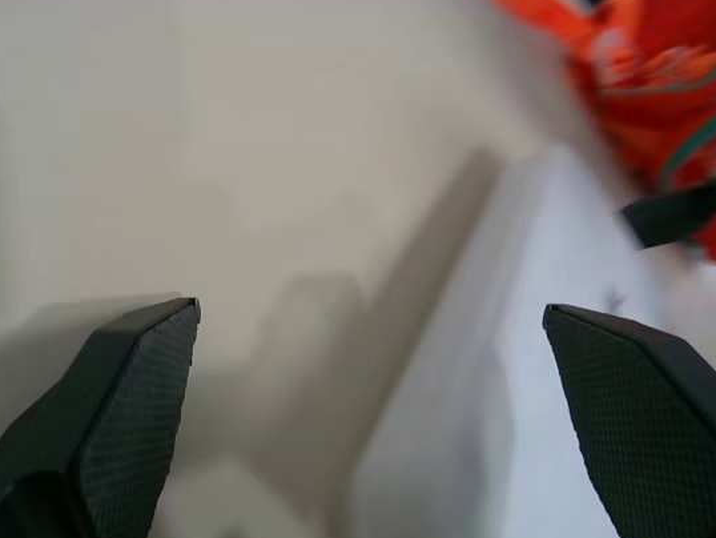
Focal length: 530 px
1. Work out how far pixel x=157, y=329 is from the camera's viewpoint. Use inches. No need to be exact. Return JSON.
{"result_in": 3}
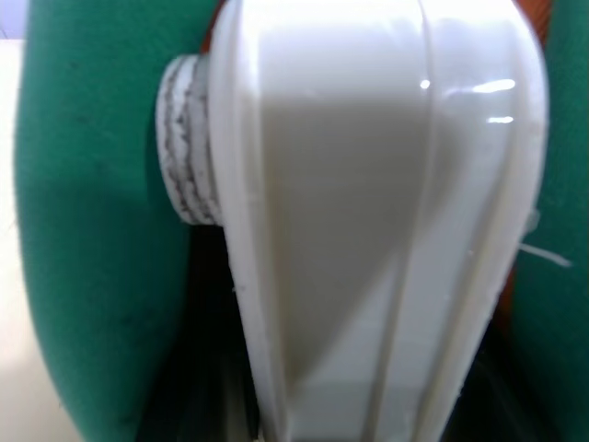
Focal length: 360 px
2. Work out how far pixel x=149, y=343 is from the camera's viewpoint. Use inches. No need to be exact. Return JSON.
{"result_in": 2}
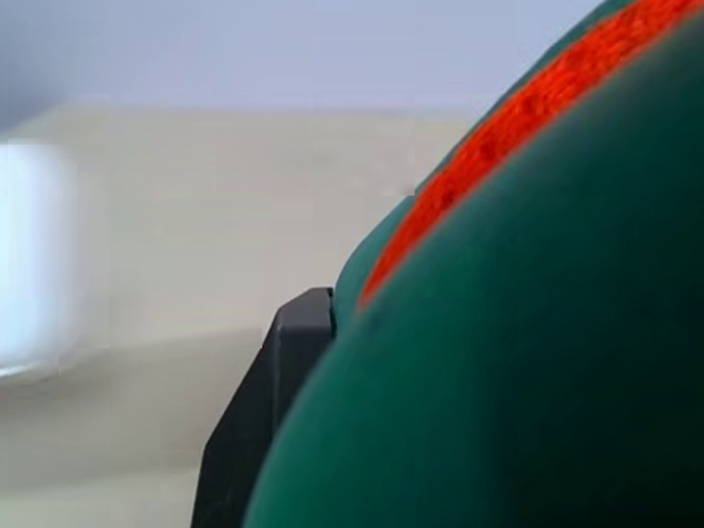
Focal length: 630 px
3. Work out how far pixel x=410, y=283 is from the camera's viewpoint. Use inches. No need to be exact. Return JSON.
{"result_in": 3}
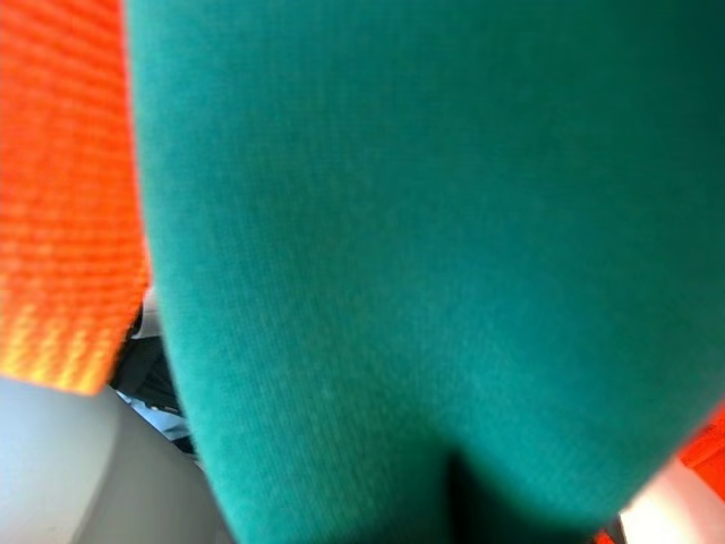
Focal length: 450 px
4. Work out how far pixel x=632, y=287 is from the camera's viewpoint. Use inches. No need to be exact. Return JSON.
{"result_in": 2}
